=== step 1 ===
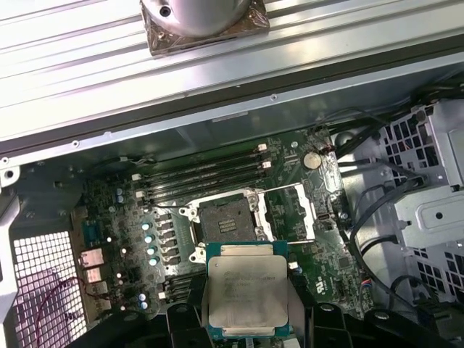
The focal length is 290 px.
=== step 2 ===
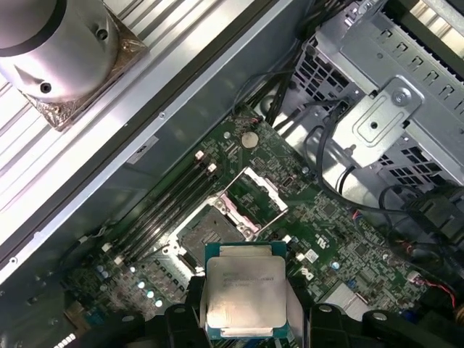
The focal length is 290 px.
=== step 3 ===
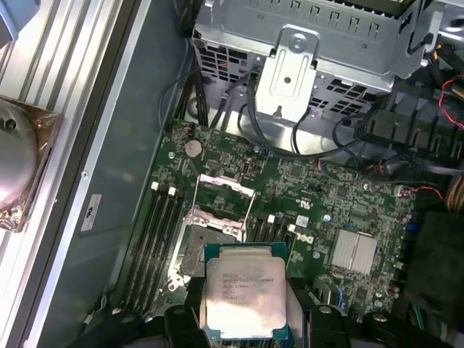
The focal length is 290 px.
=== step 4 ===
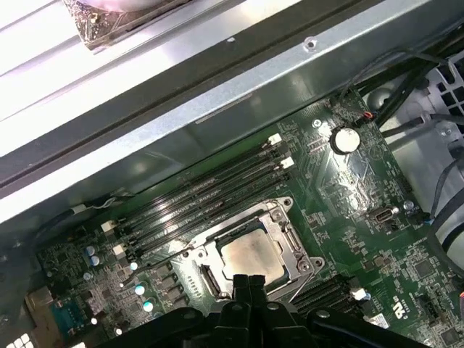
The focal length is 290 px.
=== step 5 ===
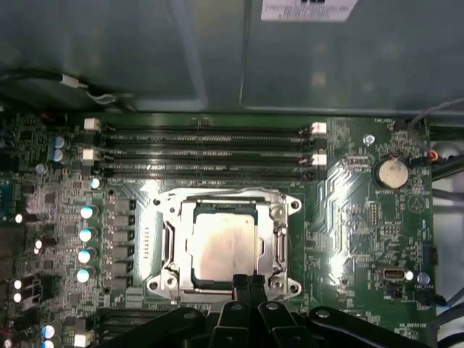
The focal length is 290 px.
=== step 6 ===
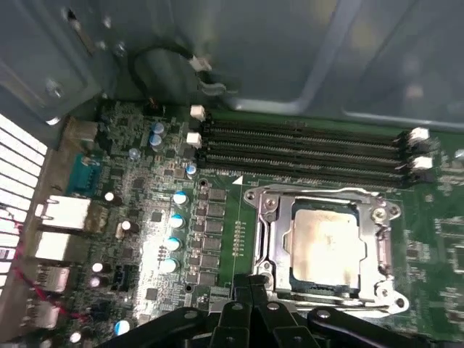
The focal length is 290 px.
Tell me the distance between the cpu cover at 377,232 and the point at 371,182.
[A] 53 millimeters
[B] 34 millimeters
B
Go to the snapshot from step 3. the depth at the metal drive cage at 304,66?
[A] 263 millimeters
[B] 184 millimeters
A
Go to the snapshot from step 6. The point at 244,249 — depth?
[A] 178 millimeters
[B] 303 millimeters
A
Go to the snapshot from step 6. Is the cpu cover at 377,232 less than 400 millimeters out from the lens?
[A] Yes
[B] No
A
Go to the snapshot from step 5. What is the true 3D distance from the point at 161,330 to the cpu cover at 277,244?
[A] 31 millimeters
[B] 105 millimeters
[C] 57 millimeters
B
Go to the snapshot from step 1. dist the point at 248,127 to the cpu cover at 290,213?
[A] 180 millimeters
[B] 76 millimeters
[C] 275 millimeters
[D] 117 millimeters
D
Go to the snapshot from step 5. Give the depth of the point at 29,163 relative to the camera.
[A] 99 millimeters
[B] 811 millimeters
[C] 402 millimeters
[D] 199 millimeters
D
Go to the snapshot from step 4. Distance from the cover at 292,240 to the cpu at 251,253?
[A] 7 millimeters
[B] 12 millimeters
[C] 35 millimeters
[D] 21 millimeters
C
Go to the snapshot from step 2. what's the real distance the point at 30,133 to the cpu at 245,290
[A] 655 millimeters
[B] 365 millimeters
B
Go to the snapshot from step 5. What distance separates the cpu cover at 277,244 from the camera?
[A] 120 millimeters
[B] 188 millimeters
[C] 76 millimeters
B
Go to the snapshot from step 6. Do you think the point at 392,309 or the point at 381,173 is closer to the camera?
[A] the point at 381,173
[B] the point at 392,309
B
